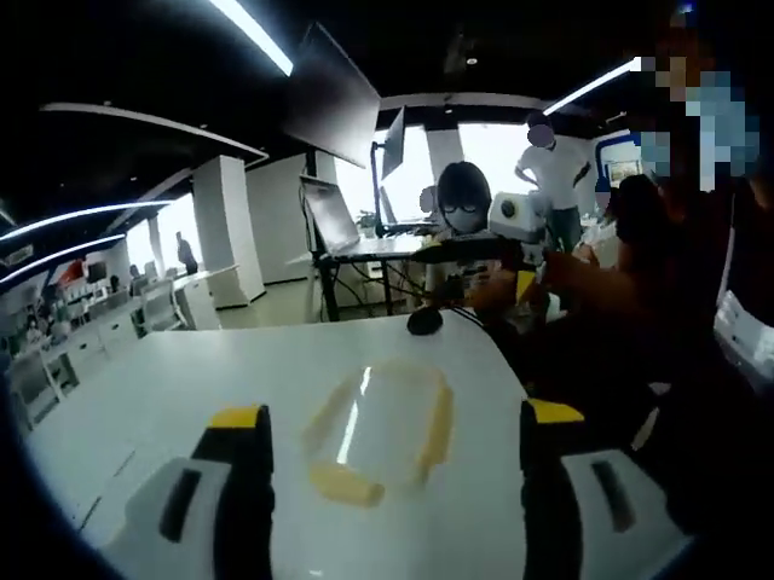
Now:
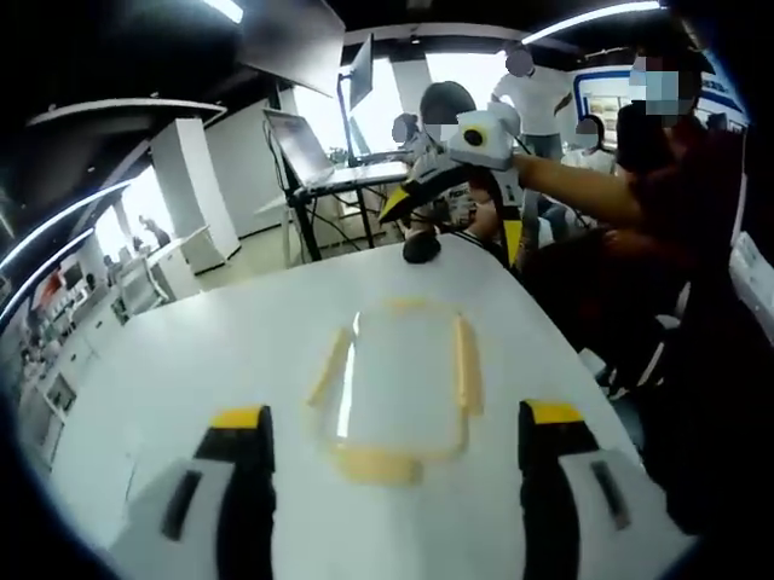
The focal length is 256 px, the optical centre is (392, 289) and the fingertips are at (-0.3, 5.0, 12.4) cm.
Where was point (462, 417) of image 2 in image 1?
[424, 464]
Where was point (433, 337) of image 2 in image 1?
[418, 398]
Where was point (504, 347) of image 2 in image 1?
[476, 412]
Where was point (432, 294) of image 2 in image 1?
[426, 363]
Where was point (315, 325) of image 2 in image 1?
[318, 375]
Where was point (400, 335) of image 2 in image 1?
[391, 393]
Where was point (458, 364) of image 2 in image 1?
[432, 422]
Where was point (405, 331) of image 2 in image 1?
[397, 391]
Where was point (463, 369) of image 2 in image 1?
[435, 425]
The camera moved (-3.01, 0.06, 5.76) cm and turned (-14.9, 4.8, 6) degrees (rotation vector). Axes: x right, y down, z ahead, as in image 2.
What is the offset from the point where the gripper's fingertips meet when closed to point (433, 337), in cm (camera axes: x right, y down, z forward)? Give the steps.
Match in image 1: (418, 398)
Lens distortion: too large to triangulate
Depth by eye: about 28.5 cm
Right of the camera: about 4.7 cm
Down from the camera: about 5.5 cm
From the fingertips = (right, down, depth) - fingertips = (4.7, 5.5, 28.5) - (-0.3, 5.0, 12.4) = (5.0, 0.5, 16.1) cm
Is that point where the fingertips would close? no
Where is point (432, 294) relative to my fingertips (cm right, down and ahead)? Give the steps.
Match in image 1: (426, 363)
Lens distortion: too large to triangulate
Depth by eye: about 35.8 cm
Right of the camera = (x - centre x) * depth / focal length = (432 - 392) * 35.8 / 256 = 5.6 cm
Down from the camera = (y - centre y) * depth / focal length = (294 - 289) * 35.8 / 256 = 0.7 cm
From the fingertips = (right, down, depth) - fingertips = (5.6, 0.7, 35.8) - (-0.3, 5.0, 12.4) = (5.9, -4.3, 23.4) cm
Is that point where the fingertips would close? no
